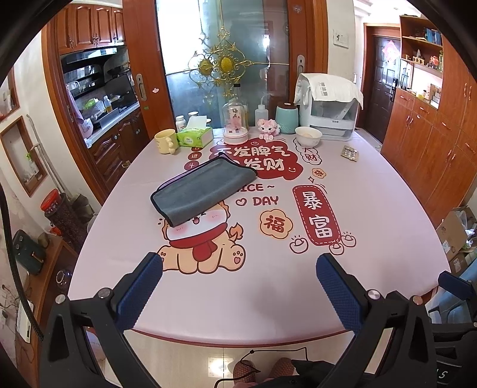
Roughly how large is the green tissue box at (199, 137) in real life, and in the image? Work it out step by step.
Real size ≈ 15.6 cm
Edges: (177, 138), (213, 137)
Apparent size = √((213 − 177)² + (138 − 137)²) = 36 px
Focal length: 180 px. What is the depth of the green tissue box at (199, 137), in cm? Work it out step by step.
Depth = focal length × real size ÷ apparent size = 180 × 15.6 ÷ 36 = 78.0 cm
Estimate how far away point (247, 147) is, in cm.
71.8
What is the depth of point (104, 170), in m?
1.300
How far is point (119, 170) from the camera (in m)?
1.528
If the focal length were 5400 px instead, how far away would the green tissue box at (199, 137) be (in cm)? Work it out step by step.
Depth = focal length × real size ÷ apparent size = 5400 × 15.6 ÷ 36 = 2340.0 cm
